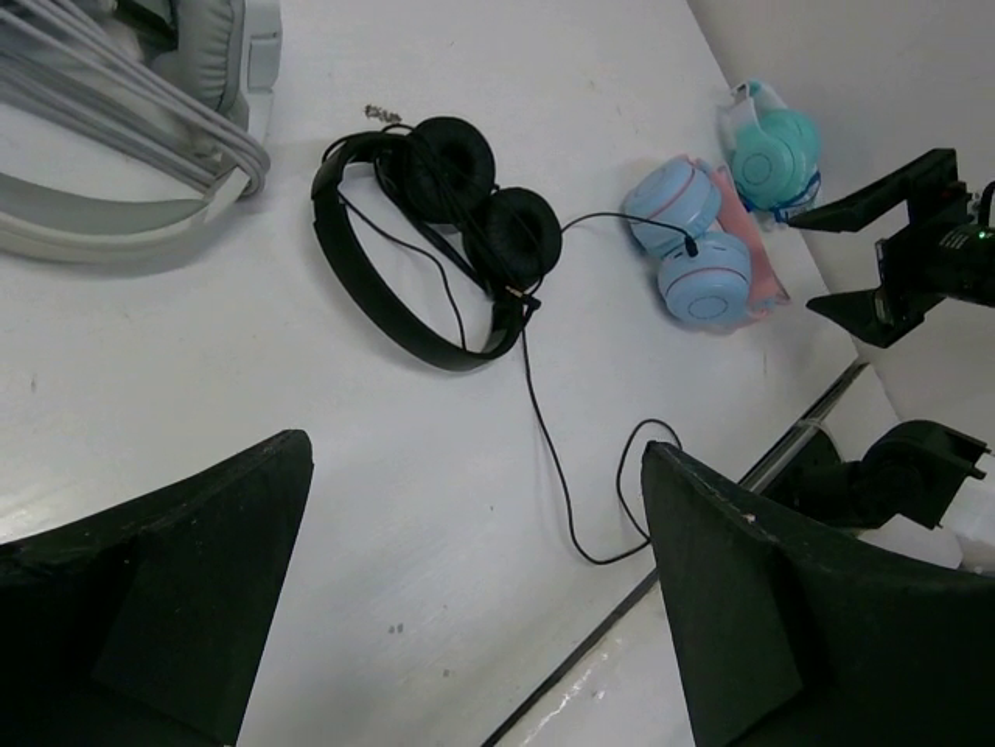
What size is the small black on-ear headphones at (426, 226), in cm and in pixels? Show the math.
Actual span ≈ 16.2 cm
Edges: (340, 139), (523, 326)
Span in the image = √((523 − 340)² + (326 − 139)²) = 262 px
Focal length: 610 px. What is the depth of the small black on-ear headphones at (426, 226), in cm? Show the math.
Depth = focal length × actual span ÷ span in the image = 610 × 16.2 ÷ 262 = 37.7 cm
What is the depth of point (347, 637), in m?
0.317
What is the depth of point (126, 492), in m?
0.277
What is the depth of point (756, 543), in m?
0.082
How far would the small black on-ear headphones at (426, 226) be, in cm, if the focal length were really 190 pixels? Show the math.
Depth = focal length × actual span ÷ span in the image = 190 × 16.2 ÷ 262 = 11.7 cm
